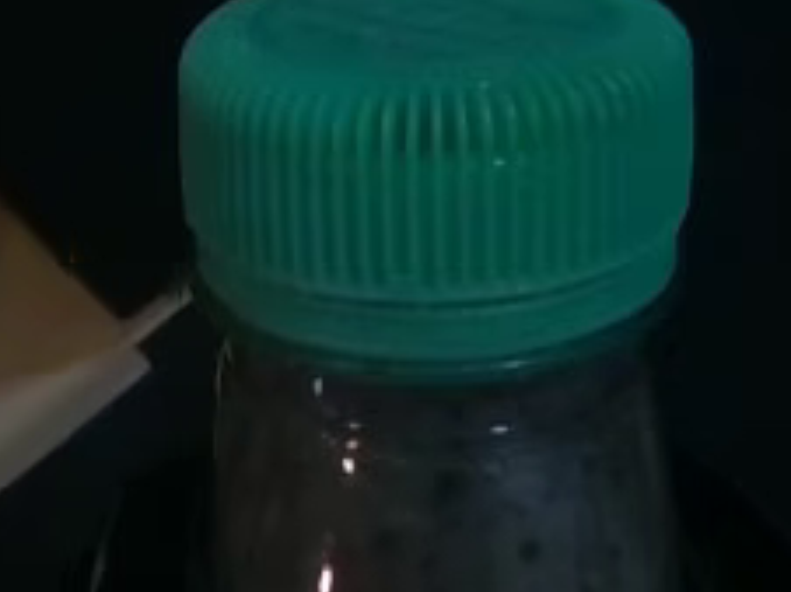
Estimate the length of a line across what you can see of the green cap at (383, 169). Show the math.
True span ≈ 2.7 cm
Opposite edges: (183, 169), (691, 169)
Apparent span = 691 - 183 = 508 px
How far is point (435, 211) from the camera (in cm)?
6.8
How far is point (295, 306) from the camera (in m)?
0.073
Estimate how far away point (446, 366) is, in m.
0.071
